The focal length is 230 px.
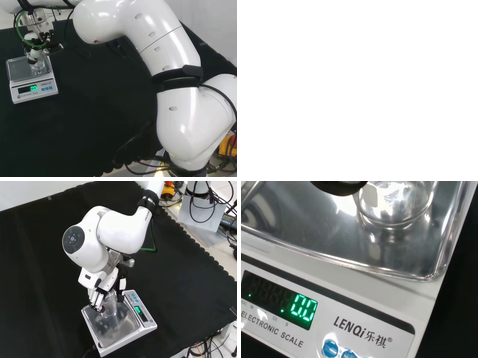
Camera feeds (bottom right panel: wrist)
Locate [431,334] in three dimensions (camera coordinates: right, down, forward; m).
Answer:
(0.062, 0.057, 0.200)

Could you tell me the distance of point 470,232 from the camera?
24.3cm

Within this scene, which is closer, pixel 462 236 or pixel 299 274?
pixel 299 274

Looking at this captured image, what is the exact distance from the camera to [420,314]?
16.0 cm

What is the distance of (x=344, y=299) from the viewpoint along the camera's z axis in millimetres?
174

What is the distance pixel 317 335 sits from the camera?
18.0 centimetres

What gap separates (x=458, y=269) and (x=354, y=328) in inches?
4.84

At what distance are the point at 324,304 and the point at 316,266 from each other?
0.108ft

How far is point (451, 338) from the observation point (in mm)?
198

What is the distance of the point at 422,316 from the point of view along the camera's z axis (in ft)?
0.52

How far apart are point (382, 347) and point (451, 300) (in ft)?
0.29

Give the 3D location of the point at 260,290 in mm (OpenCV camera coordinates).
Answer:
(-87, 18, 198)

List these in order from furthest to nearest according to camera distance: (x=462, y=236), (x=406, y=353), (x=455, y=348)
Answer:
1. (x=462, y=236)
2. (x=455, y=348)
3. (x=406, y=353)

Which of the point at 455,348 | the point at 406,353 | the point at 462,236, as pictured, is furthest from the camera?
the point at 462,236

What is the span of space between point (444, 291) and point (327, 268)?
114mm

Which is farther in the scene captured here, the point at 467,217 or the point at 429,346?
the point at 467,217

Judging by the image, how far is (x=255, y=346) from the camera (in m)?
0.20

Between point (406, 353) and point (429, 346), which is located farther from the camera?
point (429, 346)

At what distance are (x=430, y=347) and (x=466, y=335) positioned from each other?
3.4 cm

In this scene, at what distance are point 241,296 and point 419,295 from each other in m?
0.15

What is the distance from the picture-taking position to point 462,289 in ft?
0.71

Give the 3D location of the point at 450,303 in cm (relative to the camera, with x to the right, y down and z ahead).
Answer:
(8.3, 3.1, 21.1)

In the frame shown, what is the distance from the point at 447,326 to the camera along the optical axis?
203 mm
